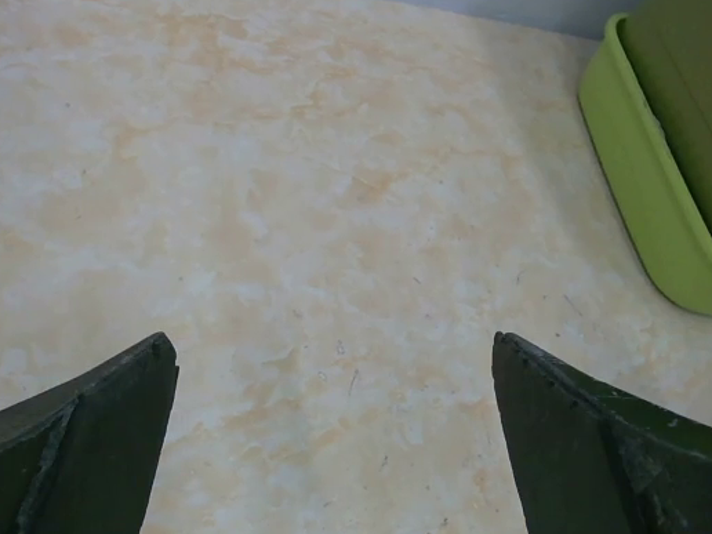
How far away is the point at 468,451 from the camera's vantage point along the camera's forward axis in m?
0.375

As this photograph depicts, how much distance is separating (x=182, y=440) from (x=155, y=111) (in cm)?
25.1

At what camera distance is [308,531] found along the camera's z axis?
0.311 metres

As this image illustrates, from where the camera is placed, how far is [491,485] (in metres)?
0.370

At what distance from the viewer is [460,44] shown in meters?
0.604

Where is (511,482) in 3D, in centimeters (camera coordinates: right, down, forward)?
(10.8, 15.0, 37.6)

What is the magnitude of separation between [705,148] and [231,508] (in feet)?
1.562

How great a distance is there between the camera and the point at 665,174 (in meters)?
0.496

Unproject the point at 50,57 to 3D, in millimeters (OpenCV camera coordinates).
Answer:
(-232, -159, 399)

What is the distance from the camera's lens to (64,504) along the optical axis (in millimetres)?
87

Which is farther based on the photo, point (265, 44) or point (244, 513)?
point (265, 44)

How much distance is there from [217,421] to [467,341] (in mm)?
199

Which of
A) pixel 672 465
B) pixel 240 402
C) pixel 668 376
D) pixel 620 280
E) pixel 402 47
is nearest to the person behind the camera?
pixel 672 465

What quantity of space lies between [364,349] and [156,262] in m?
0.155

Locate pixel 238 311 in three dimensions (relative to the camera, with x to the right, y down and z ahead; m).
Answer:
(-0.080, 0.030, 0.360)

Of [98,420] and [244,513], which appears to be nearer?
[98,420]

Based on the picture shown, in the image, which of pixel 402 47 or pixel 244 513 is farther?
pixel 402 47

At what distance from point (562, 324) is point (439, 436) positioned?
0.540 feet

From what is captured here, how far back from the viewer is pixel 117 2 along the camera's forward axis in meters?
0.450

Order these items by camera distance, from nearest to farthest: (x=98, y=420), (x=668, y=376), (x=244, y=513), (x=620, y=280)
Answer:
(x=98, y=420), (x=244, y=513), (x=668, y=376), (x=620, y=280)

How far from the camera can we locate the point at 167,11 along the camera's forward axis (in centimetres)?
46.6

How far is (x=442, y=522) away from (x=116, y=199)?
0.306 metres

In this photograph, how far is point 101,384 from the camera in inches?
4.06
